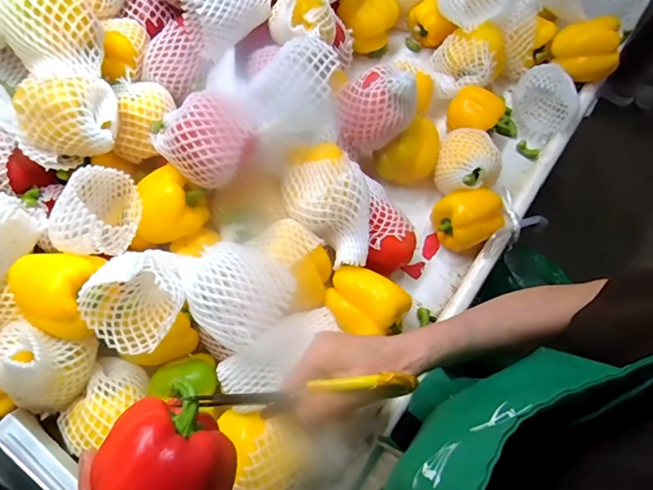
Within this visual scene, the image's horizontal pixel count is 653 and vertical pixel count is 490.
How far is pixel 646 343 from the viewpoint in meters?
0.295

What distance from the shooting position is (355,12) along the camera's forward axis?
27.60 inches

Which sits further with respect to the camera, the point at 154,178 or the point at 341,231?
the point at 341,231

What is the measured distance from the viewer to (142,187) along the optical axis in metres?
0.445

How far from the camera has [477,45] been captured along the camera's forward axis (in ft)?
2.137

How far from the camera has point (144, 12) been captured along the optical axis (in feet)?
1.765

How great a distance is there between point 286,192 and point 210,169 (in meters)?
0.107

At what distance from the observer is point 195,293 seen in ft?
1.265

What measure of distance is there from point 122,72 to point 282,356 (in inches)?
16.01

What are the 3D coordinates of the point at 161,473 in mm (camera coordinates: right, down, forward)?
(-91, 125, 220)

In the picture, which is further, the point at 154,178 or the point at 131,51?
the point at 131,51

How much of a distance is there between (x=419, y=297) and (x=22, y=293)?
1.519 ft

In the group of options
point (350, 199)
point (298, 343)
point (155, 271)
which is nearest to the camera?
point (155, 271)

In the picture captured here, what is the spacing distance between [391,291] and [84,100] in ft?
1.296

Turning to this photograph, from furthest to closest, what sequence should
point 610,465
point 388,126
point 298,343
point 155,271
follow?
point 388,126
point 298,343
point 155,271
point 610,465

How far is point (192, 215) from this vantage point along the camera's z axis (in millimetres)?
473

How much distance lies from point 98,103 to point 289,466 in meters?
0.429

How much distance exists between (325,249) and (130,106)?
29.5 centimetres

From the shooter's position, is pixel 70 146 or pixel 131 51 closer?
pixel 70 146

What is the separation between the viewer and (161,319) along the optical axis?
0.432 meters

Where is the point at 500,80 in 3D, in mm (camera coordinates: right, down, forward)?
(302, -288, 764)

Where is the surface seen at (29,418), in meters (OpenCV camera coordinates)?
(-0.313, 0.183, 0.410)

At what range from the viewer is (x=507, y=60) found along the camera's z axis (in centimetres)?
73.8
